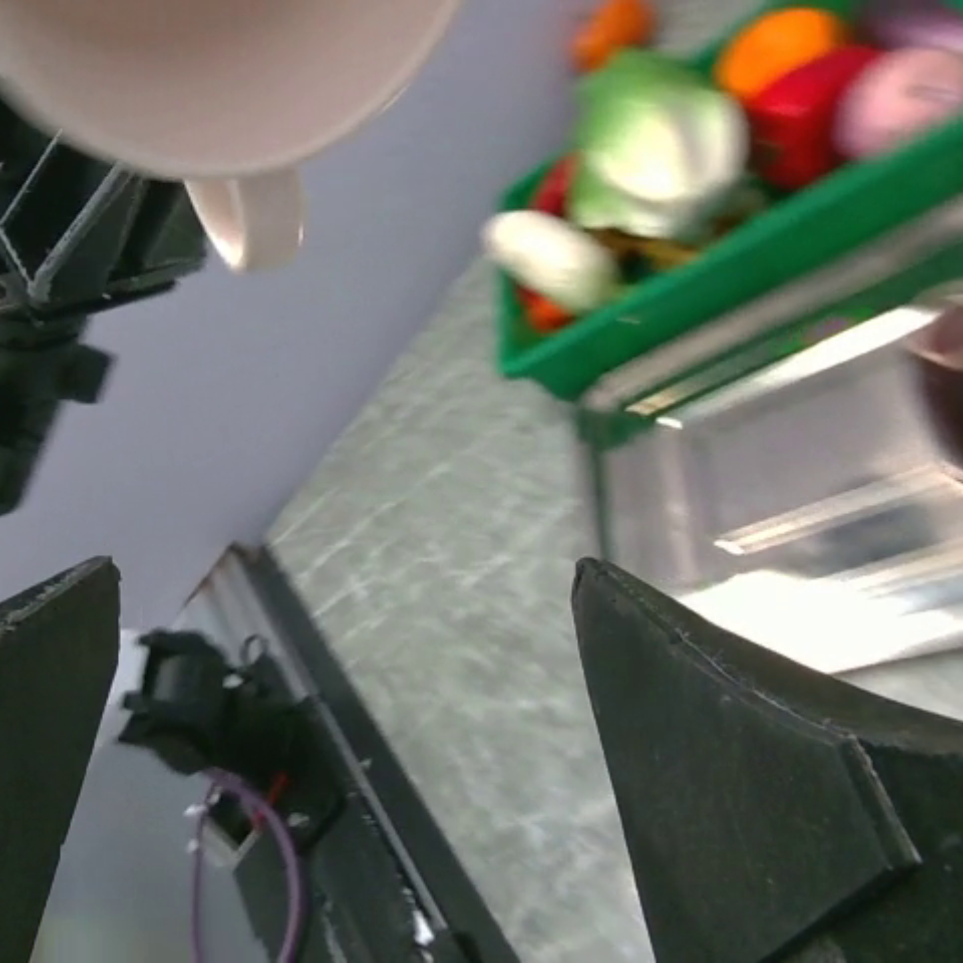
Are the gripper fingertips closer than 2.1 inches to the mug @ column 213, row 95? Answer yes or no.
no

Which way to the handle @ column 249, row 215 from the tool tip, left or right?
left

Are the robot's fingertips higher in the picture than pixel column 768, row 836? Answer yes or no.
yes

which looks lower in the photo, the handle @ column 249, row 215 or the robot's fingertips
the robot's fingertips

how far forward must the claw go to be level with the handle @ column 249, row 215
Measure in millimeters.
approx. 55 millimeters

